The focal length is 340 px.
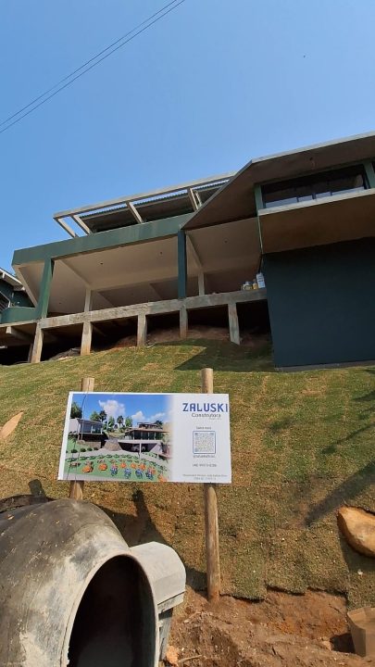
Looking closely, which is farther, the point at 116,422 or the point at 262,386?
the point at 262,386

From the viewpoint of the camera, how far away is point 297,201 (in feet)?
41.6

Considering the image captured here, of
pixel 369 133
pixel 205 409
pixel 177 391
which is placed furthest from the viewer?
pixel 369 133

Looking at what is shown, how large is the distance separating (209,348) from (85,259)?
443 inches

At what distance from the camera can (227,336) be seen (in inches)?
630

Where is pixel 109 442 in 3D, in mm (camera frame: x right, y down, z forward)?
(-1019, 1425, 4449)

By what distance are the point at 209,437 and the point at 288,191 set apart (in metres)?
12.0

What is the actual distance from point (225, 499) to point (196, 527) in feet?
1.99

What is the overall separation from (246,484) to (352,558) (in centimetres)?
167

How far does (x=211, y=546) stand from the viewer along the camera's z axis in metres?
3.97

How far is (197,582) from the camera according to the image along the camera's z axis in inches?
159

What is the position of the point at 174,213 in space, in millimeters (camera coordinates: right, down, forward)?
(-957, -8851, 25078)

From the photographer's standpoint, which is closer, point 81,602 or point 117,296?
point 81,602

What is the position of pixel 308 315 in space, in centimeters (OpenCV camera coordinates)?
(466, -69, 1305)

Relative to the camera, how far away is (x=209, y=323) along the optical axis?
18078 millimetres

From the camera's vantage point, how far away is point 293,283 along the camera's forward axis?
44.5 ft

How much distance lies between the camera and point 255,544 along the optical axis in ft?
14.2

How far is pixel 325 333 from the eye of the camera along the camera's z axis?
12680 mm

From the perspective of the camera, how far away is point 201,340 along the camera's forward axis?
48.5ft

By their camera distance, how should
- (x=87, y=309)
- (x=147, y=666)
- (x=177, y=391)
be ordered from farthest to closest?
(x=87, y=309) → (x=177, y=391) → (x=147, y=666)

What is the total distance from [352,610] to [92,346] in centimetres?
1932

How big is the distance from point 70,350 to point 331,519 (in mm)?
16583

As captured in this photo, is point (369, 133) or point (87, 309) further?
point (87, 309)
